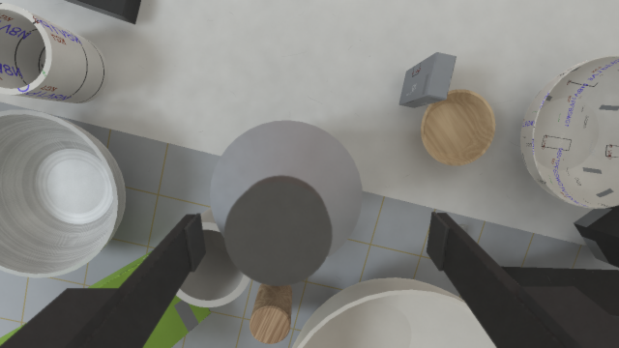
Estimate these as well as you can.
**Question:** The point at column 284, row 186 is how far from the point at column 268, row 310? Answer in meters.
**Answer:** 0.166 m

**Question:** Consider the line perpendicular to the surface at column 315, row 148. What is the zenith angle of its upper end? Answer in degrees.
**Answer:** 57°

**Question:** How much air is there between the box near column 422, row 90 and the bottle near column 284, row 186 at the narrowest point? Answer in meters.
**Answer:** 0.069 m

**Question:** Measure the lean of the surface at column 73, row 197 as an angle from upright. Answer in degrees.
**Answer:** 90°

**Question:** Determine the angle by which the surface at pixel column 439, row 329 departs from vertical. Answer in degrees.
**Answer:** 47°

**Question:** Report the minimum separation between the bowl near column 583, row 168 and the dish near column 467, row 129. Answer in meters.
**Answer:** 0.018 m

